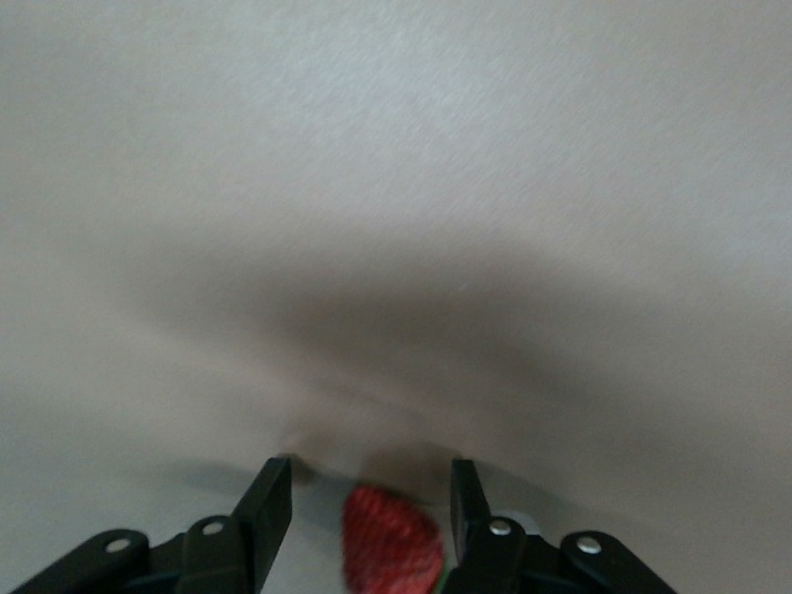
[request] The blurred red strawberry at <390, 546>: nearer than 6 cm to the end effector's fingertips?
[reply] yes
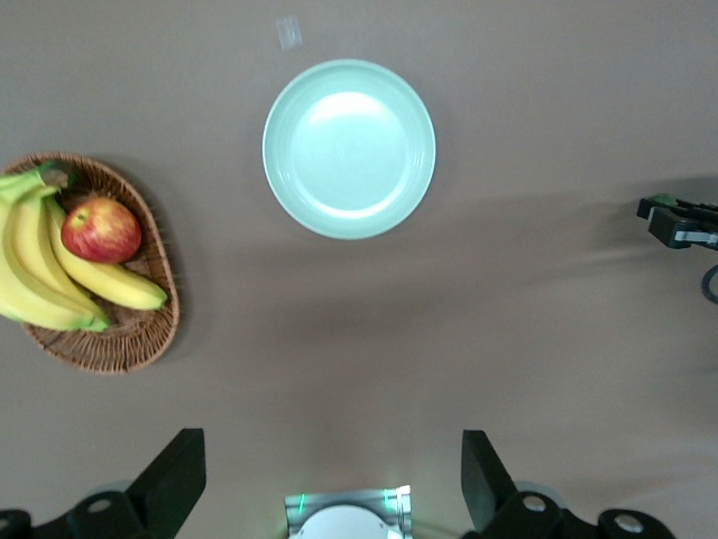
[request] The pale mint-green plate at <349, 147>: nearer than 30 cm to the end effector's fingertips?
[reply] no
